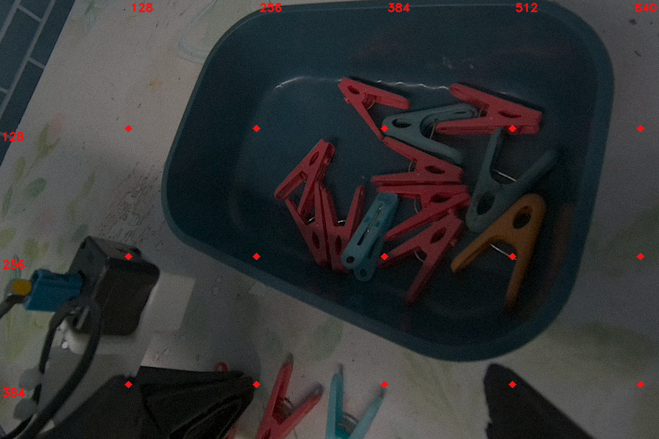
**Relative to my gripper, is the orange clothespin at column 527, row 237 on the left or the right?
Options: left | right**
right

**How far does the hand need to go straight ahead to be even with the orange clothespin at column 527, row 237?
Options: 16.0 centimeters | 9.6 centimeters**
9.6 centimeters

